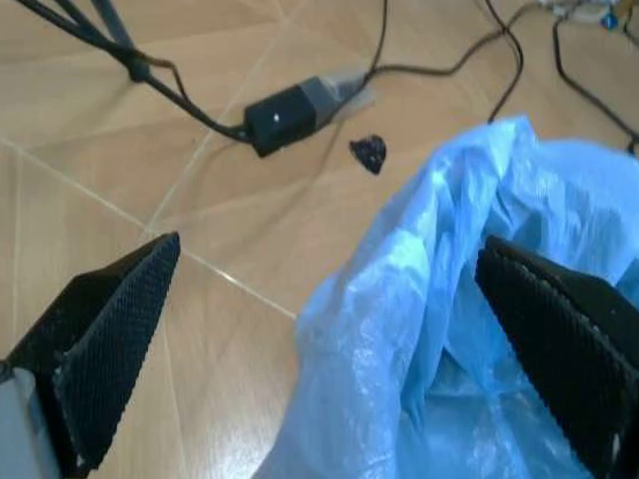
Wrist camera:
From the viewpoint of this photo, the spot at <472, 53> is 27.6 in away.
The spot at <267, 334> has a depth from the camera of 15.9 in.
The distance between the lens and the spot at <103, 59> is 21.8 in.
The estimated depth of the spot at <65, 85> from the camera is 20.5 in.
How much farther the spot at <124, 7> is than the spot at <357, 204> from the camera: 4.6 in.
The distance of the spot at <357, 204> from the spot at <103, 59> is about 16.5 in.
The spot at <65, 85> and the spot at <267, 334> sit about 16.2 in from each other.
In camera coordinates, the spot at <529, 90> has a depth of 26.5 in.
